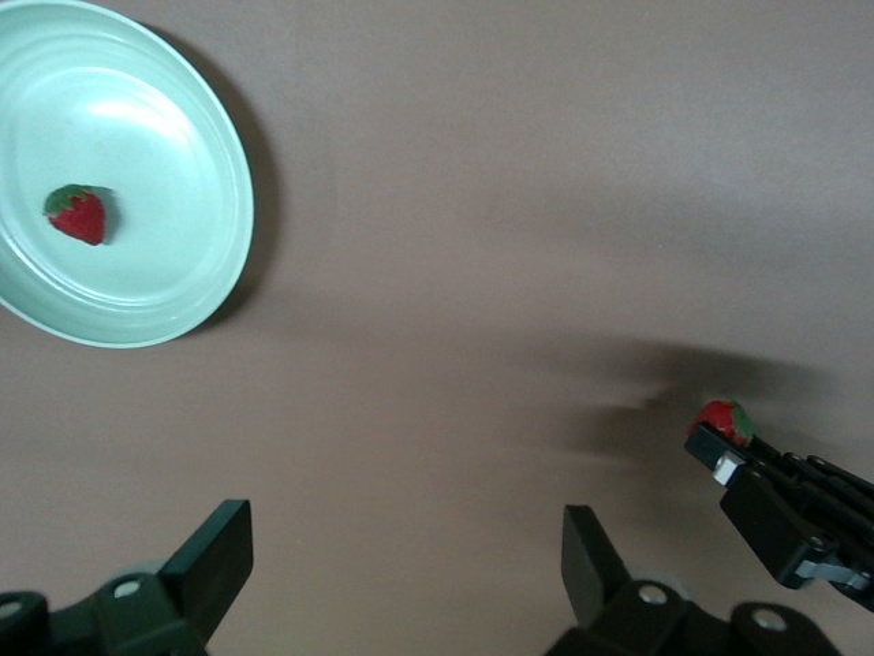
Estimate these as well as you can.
1. Is advancing the gripper 300 mm too little to take its fingertips up to the small red strawberry at pixel x=74, y=208?
1) No
2) Yes
1
2. OK, so which way does the small red strawberry at pixel x=74, y=208 need to be slid to line up with the gripper, left or right in this view?
1) left
2) right
2
3. is the robot hand on the right or left of the plate at pixel x=107, y=112 in this shot?
1) left
2) right
2
